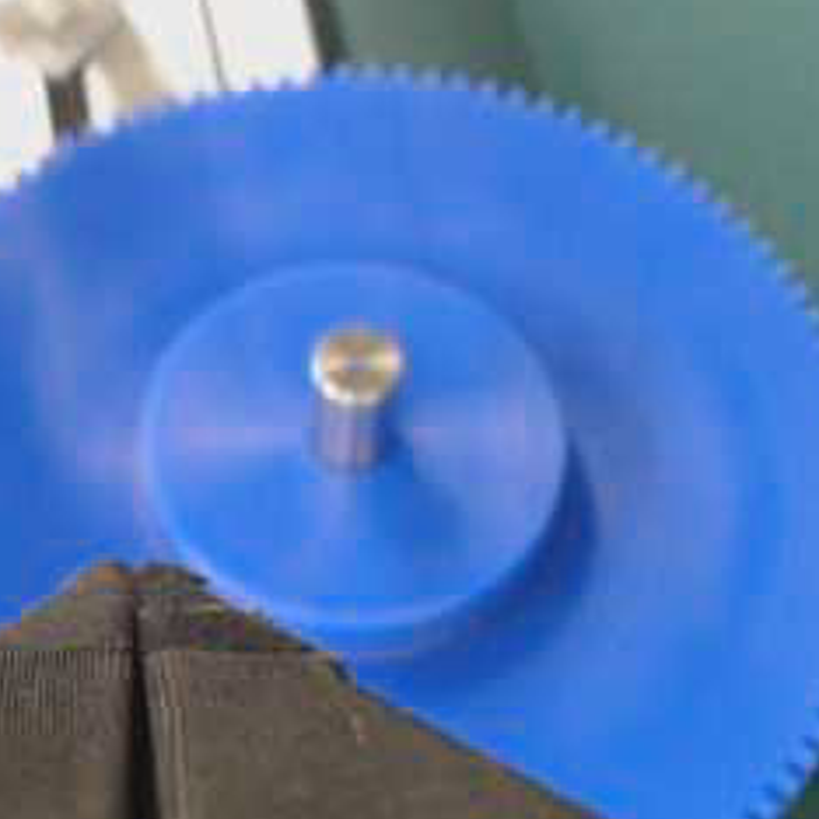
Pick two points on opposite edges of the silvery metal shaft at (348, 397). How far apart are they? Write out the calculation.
Real span ≈ 1.9 cm
Endpoints: (333, 467), (365, 327)
Span in the image = √((365 - 333)² + (467 - 327)²) = 144 px
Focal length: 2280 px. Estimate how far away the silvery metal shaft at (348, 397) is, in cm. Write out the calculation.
Depth = focal length · real span / span in the image = 2280 · 1.9 / 144 = 30.1 cm
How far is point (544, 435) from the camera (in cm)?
30.7
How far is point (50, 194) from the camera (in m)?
0.34
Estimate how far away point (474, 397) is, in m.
0.31
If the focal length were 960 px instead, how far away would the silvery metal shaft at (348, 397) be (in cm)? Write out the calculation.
Depth = focal length · real span / span in the image = 960 · 1.9 / 144 = 12.7 cm
